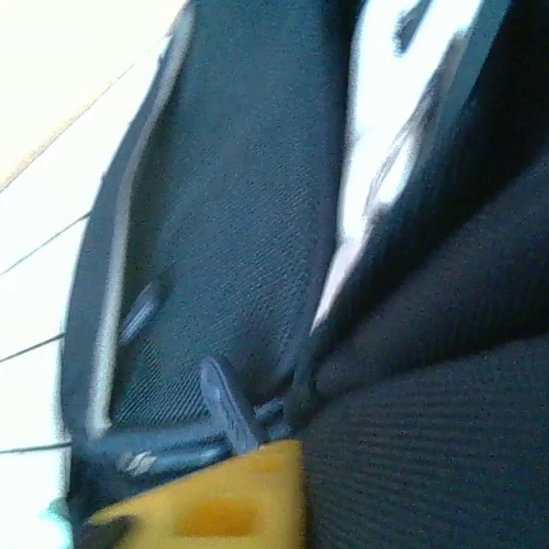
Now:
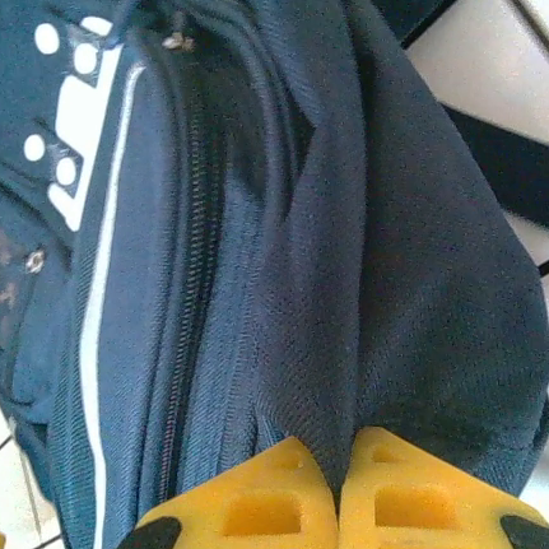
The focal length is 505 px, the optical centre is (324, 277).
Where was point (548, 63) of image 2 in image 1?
out of view
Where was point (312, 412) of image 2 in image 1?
moved
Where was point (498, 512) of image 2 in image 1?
on the gripper
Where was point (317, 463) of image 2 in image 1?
on the gripper
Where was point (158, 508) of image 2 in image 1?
on the gripper
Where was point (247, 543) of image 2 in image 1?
on the gripper
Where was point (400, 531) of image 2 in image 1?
on the gripper
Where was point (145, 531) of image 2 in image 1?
on the gripper
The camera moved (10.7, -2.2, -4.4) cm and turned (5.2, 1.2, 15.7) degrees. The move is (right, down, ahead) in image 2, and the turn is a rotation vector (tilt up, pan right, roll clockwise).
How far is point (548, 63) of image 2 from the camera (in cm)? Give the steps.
In image 1: out of view, so can't triangulate
Estimated depth: about 16.1 cm
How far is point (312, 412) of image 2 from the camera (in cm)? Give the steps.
In image 1: it moved, so can't triangulate
Estimated depth: about 8.3 cm
